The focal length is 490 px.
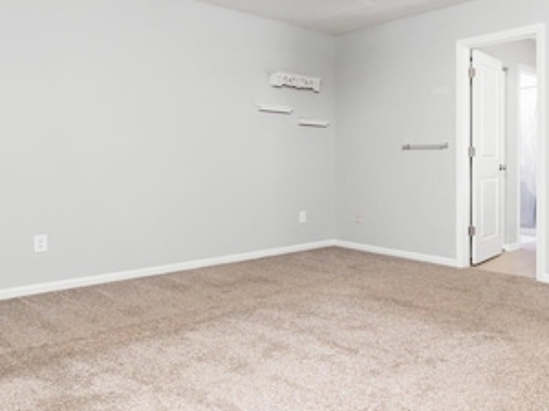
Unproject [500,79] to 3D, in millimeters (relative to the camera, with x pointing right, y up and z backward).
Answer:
(2478, 1391, -4855)

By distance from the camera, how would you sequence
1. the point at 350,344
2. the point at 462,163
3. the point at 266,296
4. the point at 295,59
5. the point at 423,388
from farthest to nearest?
1. the point at 295,59
2. the point at 462,163
3. the point at 266,296
4. the point at 350,344
5. the point at 423,388

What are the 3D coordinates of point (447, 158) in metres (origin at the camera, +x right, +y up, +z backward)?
(1.72, 0.47, -4.54)

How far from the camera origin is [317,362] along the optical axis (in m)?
2.48

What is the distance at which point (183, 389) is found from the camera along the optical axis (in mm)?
2312

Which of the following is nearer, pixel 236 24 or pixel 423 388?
pixel 423 388

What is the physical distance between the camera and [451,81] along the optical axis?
4.45m

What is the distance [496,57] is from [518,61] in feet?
1.71

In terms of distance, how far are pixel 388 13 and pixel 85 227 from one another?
11.2ft

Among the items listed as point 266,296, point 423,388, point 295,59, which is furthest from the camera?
point 295,59

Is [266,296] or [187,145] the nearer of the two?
[266,296]

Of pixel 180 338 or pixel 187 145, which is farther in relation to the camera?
pixel 187 145

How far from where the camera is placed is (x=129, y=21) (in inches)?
176

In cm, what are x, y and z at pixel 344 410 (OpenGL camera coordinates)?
(30, -81, -198)

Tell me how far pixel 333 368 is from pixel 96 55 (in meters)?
3.31

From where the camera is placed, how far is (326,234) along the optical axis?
5878mm

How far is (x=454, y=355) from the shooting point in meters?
2.42

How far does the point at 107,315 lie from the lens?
11.6 feet

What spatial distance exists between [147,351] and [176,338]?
21 centimetres

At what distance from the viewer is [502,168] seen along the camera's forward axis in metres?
4.96

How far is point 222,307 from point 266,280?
2.62 feet

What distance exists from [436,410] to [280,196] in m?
3.74

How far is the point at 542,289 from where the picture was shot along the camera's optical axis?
3.52m
